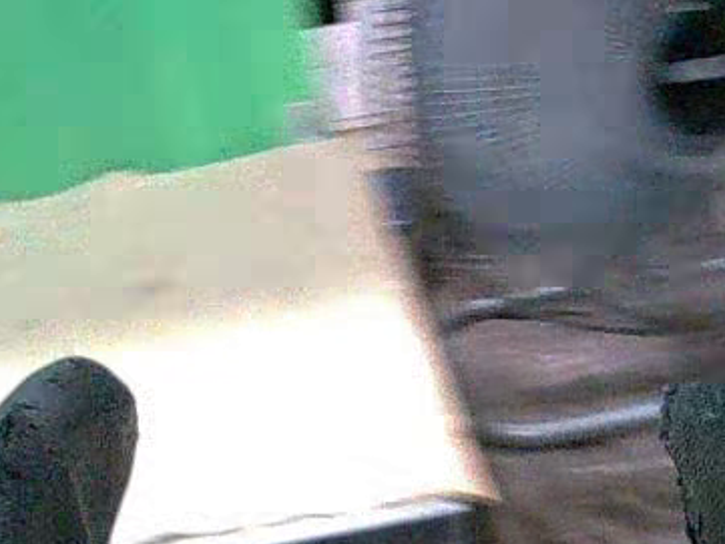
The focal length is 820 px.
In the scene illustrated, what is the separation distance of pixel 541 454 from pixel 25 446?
0.58 meters

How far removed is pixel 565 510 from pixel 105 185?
417 mm

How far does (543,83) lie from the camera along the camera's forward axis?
539 mm

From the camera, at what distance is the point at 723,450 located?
0.09 metres

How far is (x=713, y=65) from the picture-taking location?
548mm

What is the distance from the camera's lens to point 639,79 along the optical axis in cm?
54.7

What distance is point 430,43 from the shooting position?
1.770 ft

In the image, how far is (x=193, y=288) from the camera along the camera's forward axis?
1.531 ft

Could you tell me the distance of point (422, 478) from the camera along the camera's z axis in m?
0.29

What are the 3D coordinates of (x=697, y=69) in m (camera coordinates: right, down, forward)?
(0.219, -0.131, 0.549)

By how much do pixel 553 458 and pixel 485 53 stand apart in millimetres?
297

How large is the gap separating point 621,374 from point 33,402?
25.45 inches

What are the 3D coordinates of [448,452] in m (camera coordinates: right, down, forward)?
(0.033, 0.068, 0.303)

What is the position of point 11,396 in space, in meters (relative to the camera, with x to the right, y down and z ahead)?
(-0.036, 0.013, 0.081)

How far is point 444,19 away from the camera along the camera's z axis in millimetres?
532

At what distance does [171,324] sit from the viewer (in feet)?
1.40

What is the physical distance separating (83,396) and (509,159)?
1.657 feet

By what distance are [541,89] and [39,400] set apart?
1.643 ft
